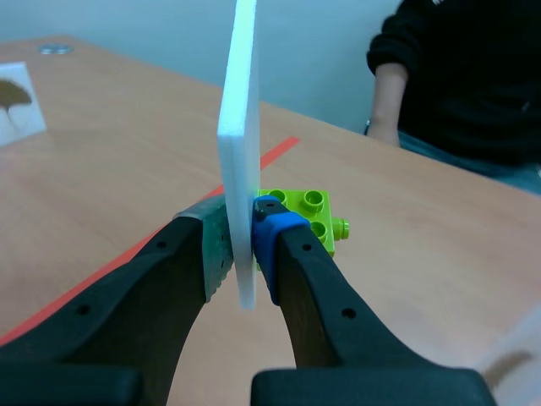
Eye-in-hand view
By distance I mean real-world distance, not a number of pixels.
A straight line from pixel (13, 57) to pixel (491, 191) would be 101.6cm long.
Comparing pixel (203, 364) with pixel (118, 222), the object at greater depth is pixel (118, 222).
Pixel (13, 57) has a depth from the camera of 75.9cm.
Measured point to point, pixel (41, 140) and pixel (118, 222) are 23.9cm apart.
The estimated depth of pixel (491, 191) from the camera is 46.7cm.
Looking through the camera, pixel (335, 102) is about 107.6cm away.
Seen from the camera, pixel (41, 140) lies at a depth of 48.5cm.
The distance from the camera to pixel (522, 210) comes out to 44.0cm.
